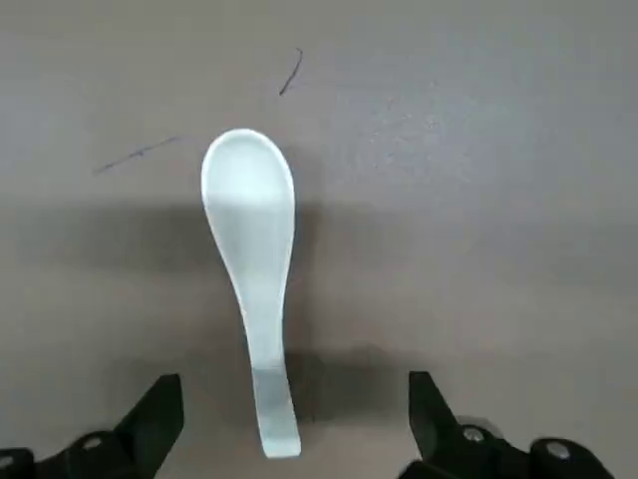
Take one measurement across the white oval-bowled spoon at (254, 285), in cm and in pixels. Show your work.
Real size ≈ 14.0 cm
Edge pixels: (242, 128), (269, 457)
Size in the image = √((269 − 242)² + (457 − 128)²) = 330 px
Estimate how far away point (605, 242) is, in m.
0.17
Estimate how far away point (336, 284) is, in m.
0.17
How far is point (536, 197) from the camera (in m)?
0.17
